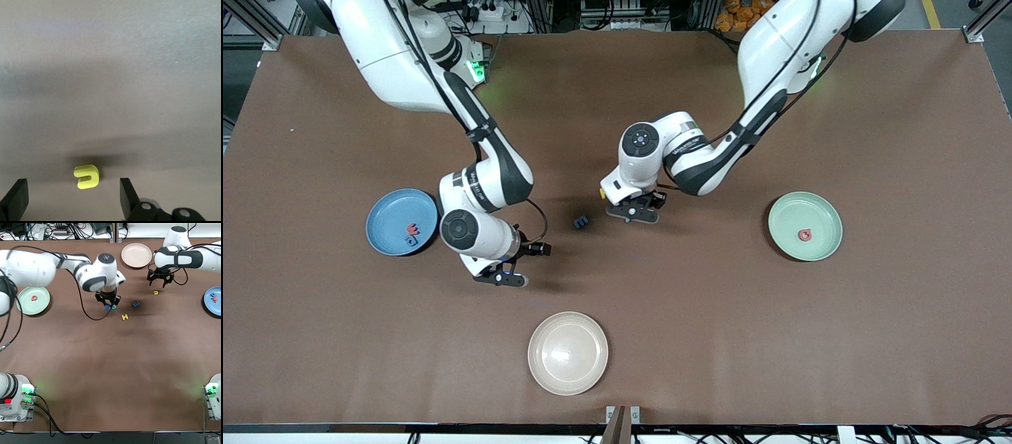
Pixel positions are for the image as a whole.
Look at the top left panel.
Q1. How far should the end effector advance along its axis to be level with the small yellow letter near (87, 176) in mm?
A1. The small yellow letter near (87, 176): 34 millimeters.

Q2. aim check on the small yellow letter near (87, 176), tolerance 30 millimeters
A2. Yep

